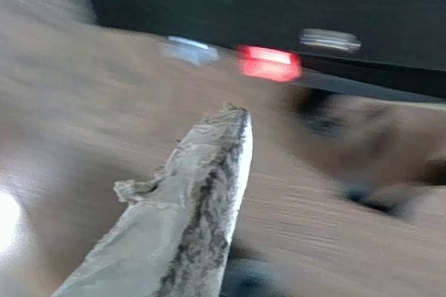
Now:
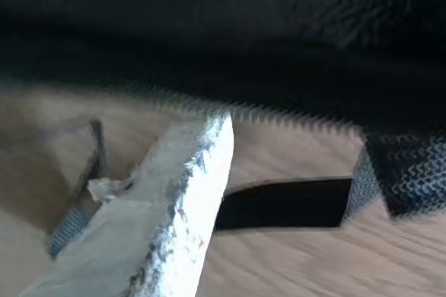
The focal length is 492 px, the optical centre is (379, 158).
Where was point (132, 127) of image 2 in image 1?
[395, 113]
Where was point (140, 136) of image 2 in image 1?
[400, 120]
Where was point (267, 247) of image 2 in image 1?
out of view
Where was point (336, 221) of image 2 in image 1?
out of view
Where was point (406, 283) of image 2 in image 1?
out of view
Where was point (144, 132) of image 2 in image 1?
[403, 117]
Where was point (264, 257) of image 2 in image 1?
out of view
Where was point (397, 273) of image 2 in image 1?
out of view
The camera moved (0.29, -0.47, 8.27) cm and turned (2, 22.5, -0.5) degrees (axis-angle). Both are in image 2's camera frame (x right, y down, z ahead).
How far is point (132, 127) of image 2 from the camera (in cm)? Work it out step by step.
Same point in image 1: (395, 113)
Lens distortion: small
With the camera's turn undone = (395, 113) rotated by (-2, -22.5, 0.5) degrees = (194, 127)
Parallax in x = 194 - 132 = 62 px
Pixels from centre = 194 - 379 = -185 px
Depth = (focal length * move right - pixels from centre * move ahead) / parallax = (492 * 0.29 - (-185) * 8.27) / 62 = (142.68 - (-1529.95)) / 62 = 1672.63 / 62 = 27.0 cm
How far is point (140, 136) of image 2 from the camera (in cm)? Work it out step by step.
Same point in image 1: (400, 120)
Lens distortion: small
With the camera's turn undone = (400, 120) rotated by (-2, -22.5, 0.5) degrees = (200, 135)
Parallax in x = 200 - 140 = 60 px
Pixels from centre = 200 - 379 = -179 px
Depth = (focal length * move right - pixels from centre * move ahead) / parallax = (492 * 0.29 - (-179) * 8.27) / 60 = (142.68 - (-1480.33)) / 60 = 1623.01 / 60 = 27.1 cm
